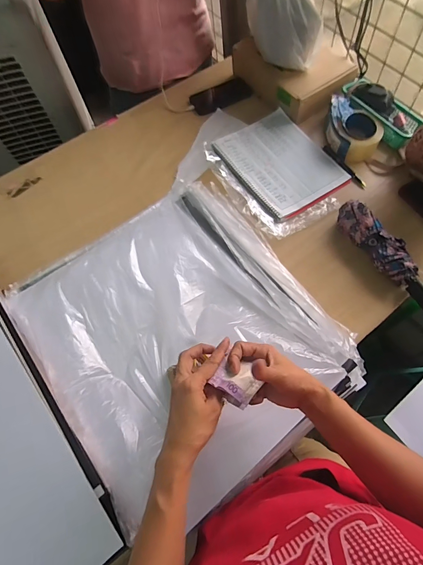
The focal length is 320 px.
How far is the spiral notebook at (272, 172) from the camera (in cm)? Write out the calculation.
Edge pixels: (245, 126), (315, 204)
Real size ≈ 25.3 cm
Apparent size = √((315 − 245)² + (204 − 126)²) = 105 px
Distance = focal length × real size / apparent size = 320 × 25.3 / 105 = 77.1 cm
